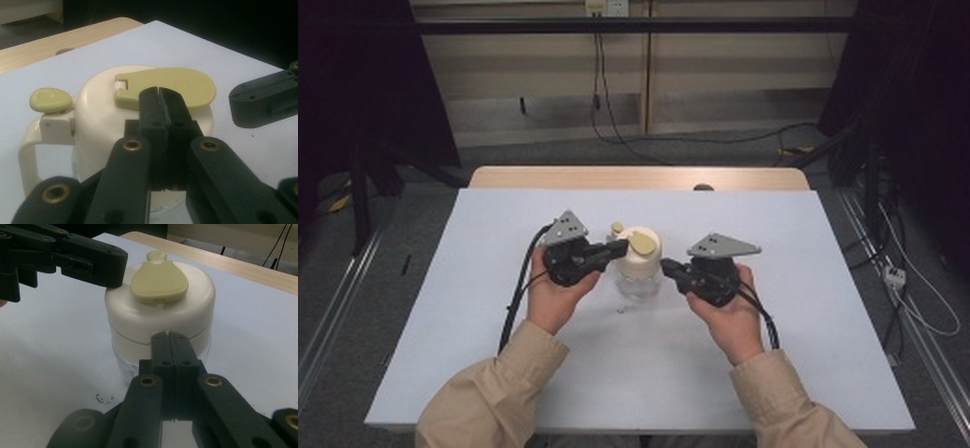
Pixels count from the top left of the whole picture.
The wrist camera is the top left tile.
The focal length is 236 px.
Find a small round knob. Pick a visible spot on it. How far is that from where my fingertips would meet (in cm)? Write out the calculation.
Where the fingertips would meet: at (156, 107), depth ≈ 11.2 cm
Small round knob: at (50, 99), depth ≈ 12.4 cm
Forward = object depth - fingertip depth = 12.4 - 11.2 = 1.2 cm
Right of the fingertips ≈ -5.4 cm
Down from the fingertips ≈ -0.3 cm
Distance = √(forward² + right² + down²) = √(1.2² + (-5.4)² + (-0.3)²) = 5.5 cm
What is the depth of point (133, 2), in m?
1.065
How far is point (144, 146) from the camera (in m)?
0.069
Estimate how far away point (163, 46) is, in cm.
45.7
